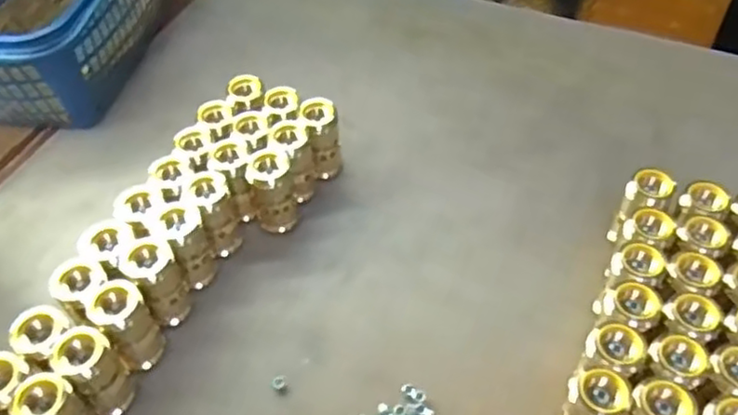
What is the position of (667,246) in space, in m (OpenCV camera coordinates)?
(0.193, 0.025, 0.425)

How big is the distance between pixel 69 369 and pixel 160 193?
13.6cm

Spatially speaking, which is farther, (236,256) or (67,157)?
(67,157)

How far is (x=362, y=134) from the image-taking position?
1.856 feet

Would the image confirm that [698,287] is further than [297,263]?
No

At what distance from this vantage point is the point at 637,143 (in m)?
0.539

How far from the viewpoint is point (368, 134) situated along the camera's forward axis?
0.567m

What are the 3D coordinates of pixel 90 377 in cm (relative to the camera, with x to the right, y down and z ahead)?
(-16.2, 9.9, 38.5)

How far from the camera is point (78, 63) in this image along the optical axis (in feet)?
1.758

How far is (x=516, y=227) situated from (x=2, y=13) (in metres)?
0.529

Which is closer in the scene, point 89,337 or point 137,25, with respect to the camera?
point 89,337

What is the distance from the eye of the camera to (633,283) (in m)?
0.397

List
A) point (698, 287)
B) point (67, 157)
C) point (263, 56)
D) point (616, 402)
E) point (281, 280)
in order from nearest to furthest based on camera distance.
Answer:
point (616, 402)
point (698, 287)
point (281, 280)
point (67, 157)
point (263, 56)

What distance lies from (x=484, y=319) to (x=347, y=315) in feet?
0.309

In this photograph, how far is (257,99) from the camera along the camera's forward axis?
52.8 centimetres

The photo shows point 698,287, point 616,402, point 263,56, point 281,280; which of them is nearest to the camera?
point 616,402

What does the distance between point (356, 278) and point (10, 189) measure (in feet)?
0.984

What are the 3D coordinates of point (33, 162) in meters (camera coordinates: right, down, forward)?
(-0.285, -0.038, 0.565)

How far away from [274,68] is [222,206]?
203 mm

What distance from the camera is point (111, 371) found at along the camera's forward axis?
39.2 cm

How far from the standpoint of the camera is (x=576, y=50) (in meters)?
0.596

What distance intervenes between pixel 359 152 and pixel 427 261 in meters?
0.123

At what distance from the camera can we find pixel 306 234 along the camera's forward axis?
51.0cm
